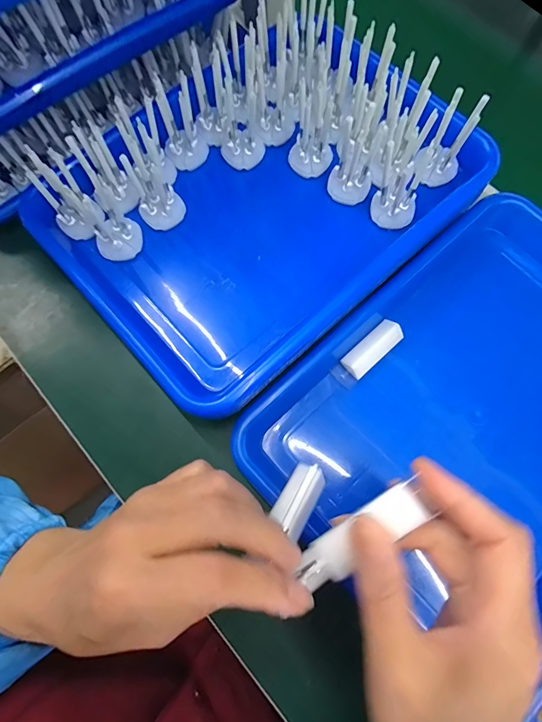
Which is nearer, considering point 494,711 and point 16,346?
point 494,711

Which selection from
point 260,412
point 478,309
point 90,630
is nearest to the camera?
point 90,630

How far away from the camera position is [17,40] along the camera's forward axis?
29.6cm

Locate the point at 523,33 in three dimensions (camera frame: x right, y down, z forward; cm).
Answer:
(62.8, -81.2, 93.4)

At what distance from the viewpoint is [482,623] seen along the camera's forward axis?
0.454ft

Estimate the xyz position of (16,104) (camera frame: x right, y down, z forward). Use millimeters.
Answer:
(-183, -185, 276)

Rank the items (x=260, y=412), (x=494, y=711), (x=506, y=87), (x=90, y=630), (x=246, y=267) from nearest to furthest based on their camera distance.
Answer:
(x=494, y=711) < (x=90, y=630) < (x=260, y=412) < (x=246, y=267) < (x=506, y=87)

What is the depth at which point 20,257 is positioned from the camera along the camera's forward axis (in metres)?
0.348

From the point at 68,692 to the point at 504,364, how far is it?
1.305 feet

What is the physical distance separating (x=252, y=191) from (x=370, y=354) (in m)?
0.180

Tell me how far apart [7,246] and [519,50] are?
1.266 metres

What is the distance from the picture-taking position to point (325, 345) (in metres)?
0.289

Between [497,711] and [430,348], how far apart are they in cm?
26.0

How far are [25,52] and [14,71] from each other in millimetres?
17

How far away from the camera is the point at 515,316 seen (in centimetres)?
34.0

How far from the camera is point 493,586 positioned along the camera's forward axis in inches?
5.59

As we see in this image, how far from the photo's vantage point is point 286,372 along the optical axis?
0.283 m

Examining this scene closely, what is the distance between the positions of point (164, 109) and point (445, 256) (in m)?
0.263

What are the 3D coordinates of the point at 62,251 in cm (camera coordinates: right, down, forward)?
(-17.6, -9.2, 31.6)

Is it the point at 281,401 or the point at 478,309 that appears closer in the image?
the point at 281,401

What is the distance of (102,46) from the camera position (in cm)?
28.7

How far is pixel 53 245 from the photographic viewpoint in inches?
12.46

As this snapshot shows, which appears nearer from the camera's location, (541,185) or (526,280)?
(526,280)
